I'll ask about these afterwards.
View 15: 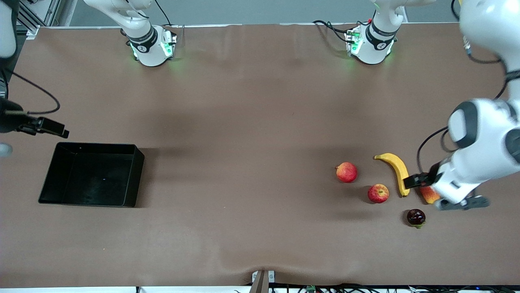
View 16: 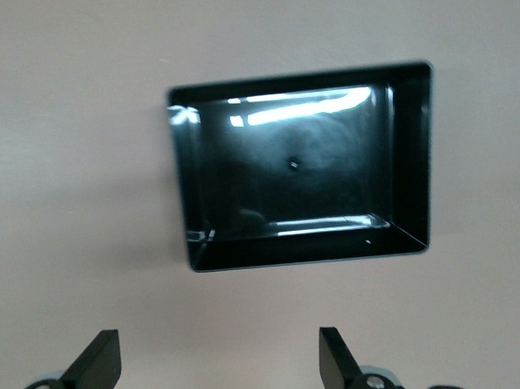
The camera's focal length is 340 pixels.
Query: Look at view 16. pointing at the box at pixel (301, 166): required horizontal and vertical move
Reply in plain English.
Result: Move the gripper 10.6 cm right and 8.6 cm up.
